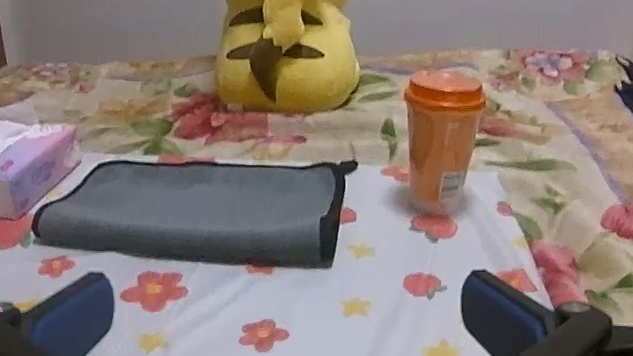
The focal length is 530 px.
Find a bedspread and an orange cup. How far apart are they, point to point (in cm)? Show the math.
Bedspread: pixel (622, 226), depth: about 51.3 cm
Orange cup: pixel (444, 100), depth: about 47.8 cm
Difference across the image: about 26.9 cm
Depth difference = 51.3 - 47.8 = 3.5 cm
Distance = sqrt(difference across the image^2 + depth difference^2) = sqrt(26.9^2 + 3.5^2) = 27.1 cm
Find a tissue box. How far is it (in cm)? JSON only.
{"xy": [3, 187], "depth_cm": 51.5}
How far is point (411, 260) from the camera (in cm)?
45.8
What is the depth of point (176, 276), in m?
0.445
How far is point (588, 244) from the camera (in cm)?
48.0
